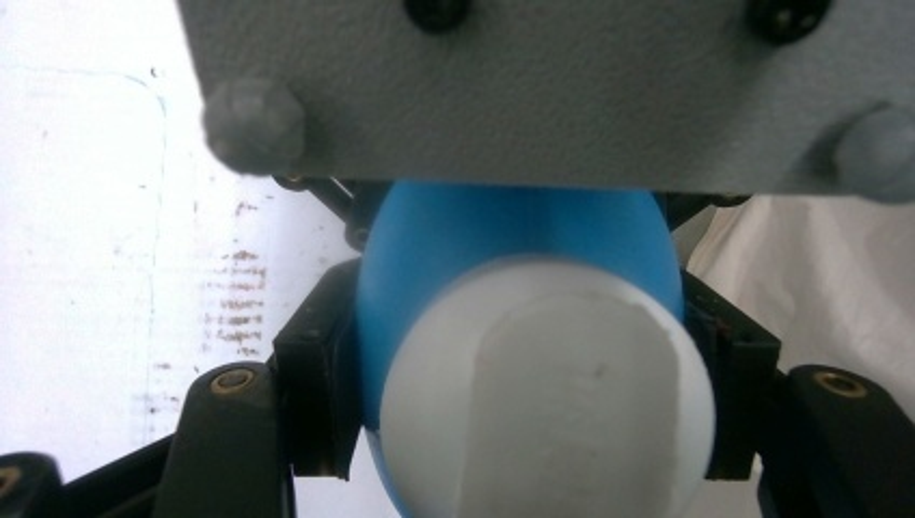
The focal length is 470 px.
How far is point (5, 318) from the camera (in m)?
0.322
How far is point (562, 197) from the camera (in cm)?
7.5
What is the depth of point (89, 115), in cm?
32.4
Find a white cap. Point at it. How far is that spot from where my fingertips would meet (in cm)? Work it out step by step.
Where the fingertips would meet: pixel (498, 290), depth ≈ 11.4 cm
White cap: pixel (547, 404), depth ≈ 5.8 cm
Ahead = object depth - fingertip depth = 5.8 - 11.4 = -5.6 cm
Right of the fingertips ≈ 0.1 cm
Down from the fingertips ≈ 1.0 cm
Total distance = sqrt(ahead^2 + right^2 + down^2) = sqrt((-5.6)^2 + 0.1^2 + 1.0^2) = 5.7 cm
